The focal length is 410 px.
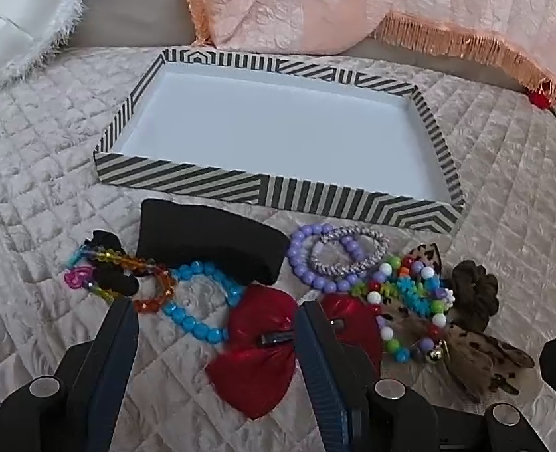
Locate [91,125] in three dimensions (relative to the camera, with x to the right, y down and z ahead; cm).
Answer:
(-20.5, -11.2, 41.1)

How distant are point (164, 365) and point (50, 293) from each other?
0.10m

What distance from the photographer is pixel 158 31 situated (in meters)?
0.60

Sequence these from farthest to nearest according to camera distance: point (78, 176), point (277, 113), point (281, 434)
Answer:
point (277, 113)
point (78, 176)
point (281, 434)

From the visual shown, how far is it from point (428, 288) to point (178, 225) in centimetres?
18.0

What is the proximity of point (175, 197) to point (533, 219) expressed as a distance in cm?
38.5

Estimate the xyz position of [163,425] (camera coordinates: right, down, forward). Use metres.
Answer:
(-0.066, 0.123, 0.223)

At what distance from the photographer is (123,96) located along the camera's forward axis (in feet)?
1.51

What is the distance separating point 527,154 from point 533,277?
0.785ft

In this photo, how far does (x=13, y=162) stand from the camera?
35.3 centimetres

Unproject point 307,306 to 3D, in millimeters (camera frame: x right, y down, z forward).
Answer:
(9, 22, 111)

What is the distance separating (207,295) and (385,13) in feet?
1.65

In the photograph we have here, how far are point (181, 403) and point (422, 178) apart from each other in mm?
317

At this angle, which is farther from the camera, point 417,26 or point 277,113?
point 417,26

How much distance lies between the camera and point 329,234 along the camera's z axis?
1.074 feet

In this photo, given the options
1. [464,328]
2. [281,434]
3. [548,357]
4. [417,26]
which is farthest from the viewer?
[417,26]

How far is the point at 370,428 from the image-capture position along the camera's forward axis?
0.240 ft

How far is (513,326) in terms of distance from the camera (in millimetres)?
294

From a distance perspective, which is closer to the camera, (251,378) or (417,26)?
(251,378)

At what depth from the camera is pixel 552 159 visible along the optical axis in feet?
1.64

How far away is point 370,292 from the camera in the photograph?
276mm

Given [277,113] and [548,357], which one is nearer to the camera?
[548,357]

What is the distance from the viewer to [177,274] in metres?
0.28
